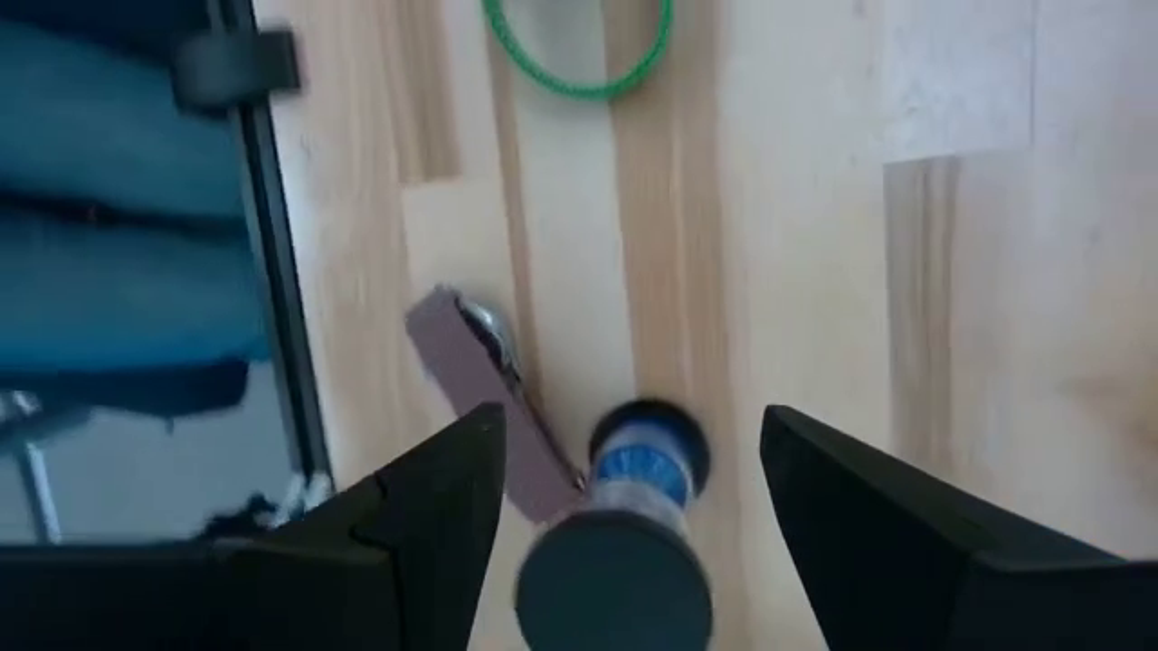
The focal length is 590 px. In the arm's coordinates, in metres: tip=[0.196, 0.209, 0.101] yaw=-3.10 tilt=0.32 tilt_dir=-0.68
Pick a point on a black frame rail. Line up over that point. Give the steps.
Black frame rail: at (274, 272)
Going straight down, the gripper lands at: (683, 334)
Gap right in the image ≈ -0.175 m
Gap up in the image ≈ 0.019 m
Image right, in the arm's axes = (cos(yaw), sin(yaw)) = (cos(-3.10), sin(-3.10)) = (-0.999, -0.042)
Image up, in the arm's axes = (-sin(yaw), cos(yaw)) = (0.042, -0.999)
Move = gap right × image right + gap up × image up = -0.175 × (-0.999, -0.042) + 0.019 × (0.042, -0.999) = (0.176, -0.012) m
Target = tip + move = (0.196, 0.209) + (0.176, -0.012) = (0.372, 0.197) m
Length of the move = √(0.176² + (-0.012)²) = 0.176 m
Lined up before the move (within 0.02 m)? 0.176 ≥ 0.02, so no
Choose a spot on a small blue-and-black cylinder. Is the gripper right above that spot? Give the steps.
Small blue-and-black cylinder: at (643, 458)
Going straight down, the gripper lands at: (683, 334)
Gap right in the image ≈ -0.007 m
Gap up in the image ≈ -0.035 m
Image right, in the arm's axes = (cos(yaw), sin(yaw)) = (cos(-3.10), sin(-3.10)) = (-0.999, -0.042)
Image up, in the arm's axes = (-sin(yaw), cos(yaw)) = (0.042, -0.999)
Move = gap right × image right + gap up × image up = -0.007 × (-0.999, -0.042) + (-0.035) × (0.042, -0.999) = (0.006, 0.035) m
Target = tip + move = (0.196, 0.209) + (0.006, 0.035) = (0.202, 0.244) m
Length of the move = √(0.006² + 0.035²) = 0.036 m
Lined up (within 0.02 m)? 0.036 ≥ 0.02, so no
